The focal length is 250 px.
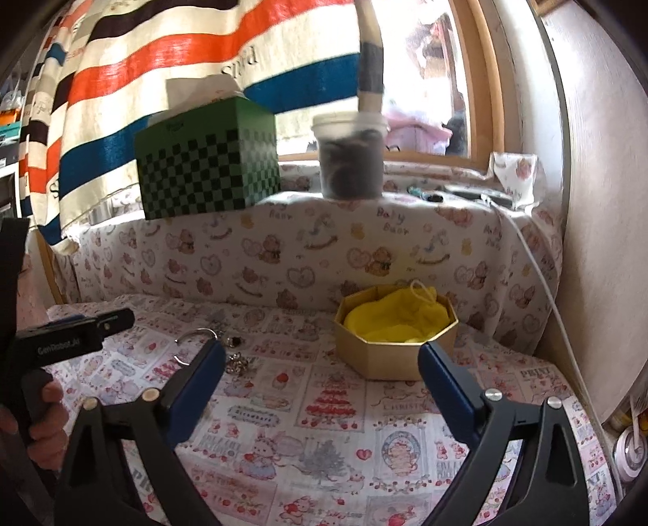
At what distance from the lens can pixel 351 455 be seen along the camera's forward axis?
0.141 metres

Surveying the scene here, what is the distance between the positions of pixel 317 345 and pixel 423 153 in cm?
35.8

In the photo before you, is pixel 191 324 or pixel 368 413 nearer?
pixel 368 413

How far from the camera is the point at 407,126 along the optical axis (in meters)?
0.384

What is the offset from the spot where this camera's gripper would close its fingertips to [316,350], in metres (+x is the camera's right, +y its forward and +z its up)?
(-0.007, 0.129, -0.046)

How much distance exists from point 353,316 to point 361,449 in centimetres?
14.3

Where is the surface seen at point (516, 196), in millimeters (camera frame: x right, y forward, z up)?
(289, 274, 114)

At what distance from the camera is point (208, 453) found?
0.445 ft

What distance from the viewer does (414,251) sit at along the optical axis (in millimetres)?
268

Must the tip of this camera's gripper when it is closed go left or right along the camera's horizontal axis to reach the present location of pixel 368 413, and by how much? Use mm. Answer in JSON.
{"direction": "right", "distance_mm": 36}

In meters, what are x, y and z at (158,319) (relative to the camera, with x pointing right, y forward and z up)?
(-0.235, 0.296, -0.067)

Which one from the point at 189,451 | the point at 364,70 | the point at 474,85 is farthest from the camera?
the point at 474,85

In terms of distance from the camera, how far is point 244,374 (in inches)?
8.75

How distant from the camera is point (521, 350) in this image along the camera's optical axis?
0.285 meters

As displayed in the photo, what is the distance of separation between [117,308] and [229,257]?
0.254 meters

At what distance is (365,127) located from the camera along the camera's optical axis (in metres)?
0.241

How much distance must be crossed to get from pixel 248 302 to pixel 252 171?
182mm

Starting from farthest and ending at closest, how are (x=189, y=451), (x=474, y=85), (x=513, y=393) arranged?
1. (x=474, y=85)
2. (x=513, y=393)
3. (x=189, y=451)

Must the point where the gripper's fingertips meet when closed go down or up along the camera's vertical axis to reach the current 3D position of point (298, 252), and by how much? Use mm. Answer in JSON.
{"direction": "up", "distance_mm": 62}

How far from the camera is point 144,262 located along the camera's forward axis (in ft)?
1.144

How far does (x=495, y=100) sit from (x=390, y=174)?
0.262m

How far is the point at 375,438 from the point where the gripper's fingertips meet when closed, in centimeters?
9.8

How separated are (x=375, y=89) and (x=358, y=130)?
0.062 meters

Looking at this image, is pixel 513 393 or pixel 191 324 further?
pixel 191 324

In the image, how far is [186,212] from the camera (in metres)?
0.276

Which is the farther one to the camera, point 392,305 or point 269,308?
point 269,308

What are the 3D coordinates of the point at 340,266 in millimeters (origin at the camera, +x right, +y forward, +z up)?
(22, 299, 8)
